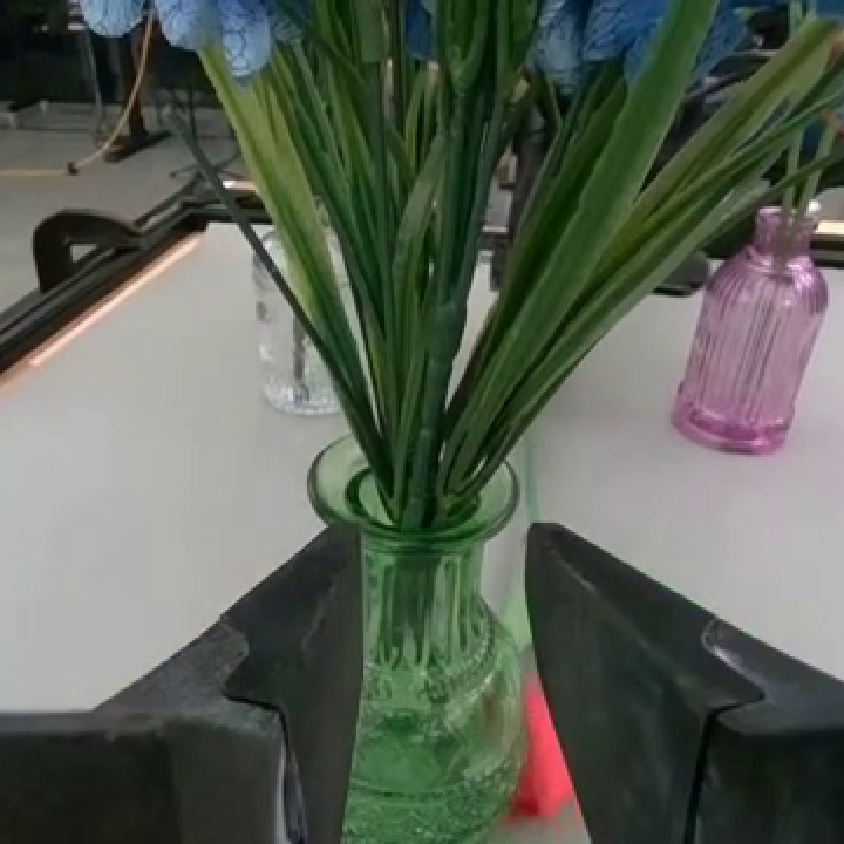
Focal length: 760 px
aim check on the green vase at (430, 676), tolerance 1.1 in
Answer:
no
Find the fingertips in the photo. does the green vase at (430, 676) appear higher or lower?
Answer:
lower
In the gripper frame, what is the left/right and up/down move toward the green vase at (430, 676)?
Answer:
right by 0.3 cm, down by 6.7 cm
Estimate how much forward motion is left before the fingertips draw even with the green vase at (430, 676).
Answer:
about 6.0 cm
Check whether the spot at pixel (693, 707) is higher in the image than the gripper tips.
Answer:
no
